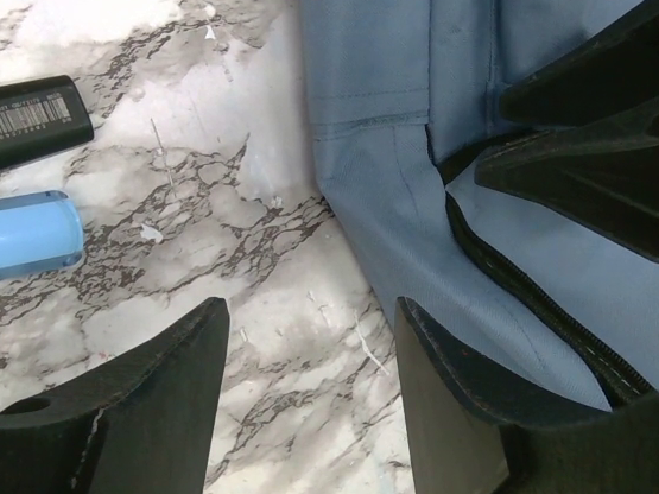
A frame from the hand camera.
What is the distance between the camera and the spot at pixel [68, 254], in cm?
I'd say 17.8 cm.

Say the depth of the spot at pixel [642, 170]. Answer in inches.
6.7 in.

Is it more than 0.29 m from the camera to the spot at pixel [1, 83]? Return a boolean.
False

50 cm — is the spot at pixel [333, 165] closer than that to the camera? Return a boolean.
True

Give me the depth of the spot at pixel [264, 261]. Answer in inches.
Estimated at 8.9 in.

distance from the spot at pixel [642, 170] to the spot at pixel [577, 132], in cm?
Best guess: 2.5 cm.

